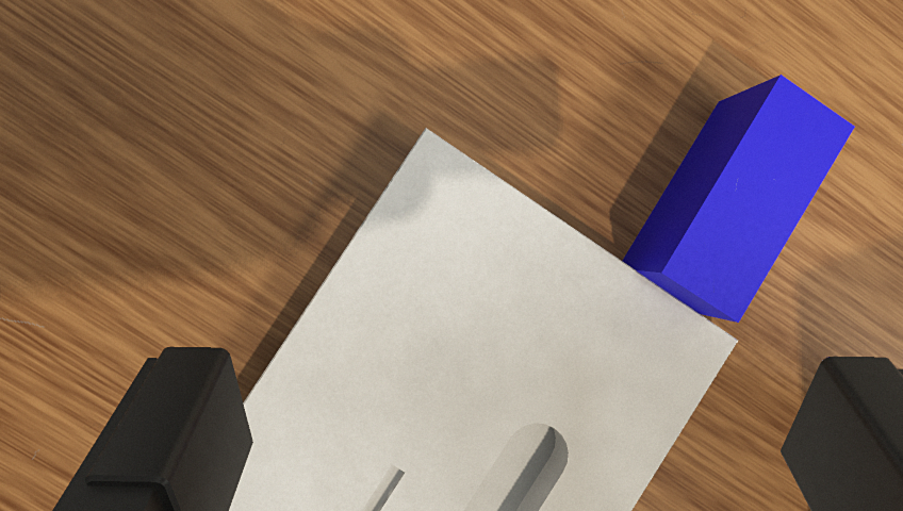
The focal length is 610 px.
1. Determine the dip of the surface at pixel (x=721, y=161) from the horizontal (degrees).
90
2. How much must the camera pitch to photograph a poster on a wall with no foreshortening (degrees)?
84
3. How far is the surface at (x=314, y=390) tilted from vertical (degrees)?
90
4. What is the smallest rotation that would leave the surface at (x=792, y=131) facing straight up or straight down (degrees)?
0
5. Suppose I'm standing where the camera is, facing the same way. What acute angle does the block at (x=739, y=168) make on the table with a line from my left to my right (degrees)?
58
